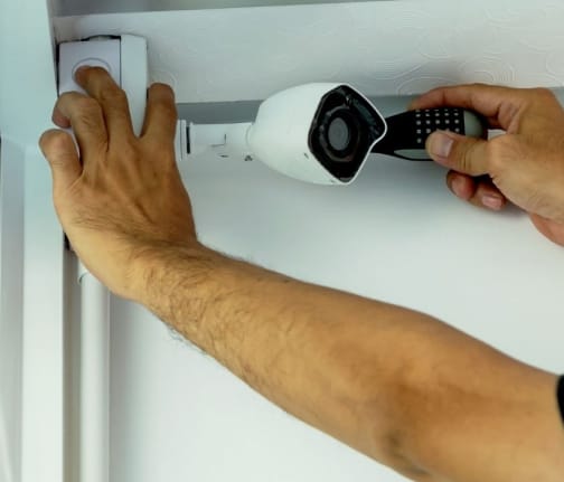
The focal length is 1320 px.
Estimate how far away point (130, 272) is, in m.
0.96
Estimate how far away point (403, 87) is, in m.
1.11
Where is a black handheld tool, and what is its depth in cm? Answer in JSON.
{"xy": [423, 126], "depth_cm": 107.2}
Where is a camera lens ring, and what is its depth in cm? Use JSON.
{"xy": [341, 133], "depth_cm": 100.7}
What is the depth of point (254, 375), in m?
0.90
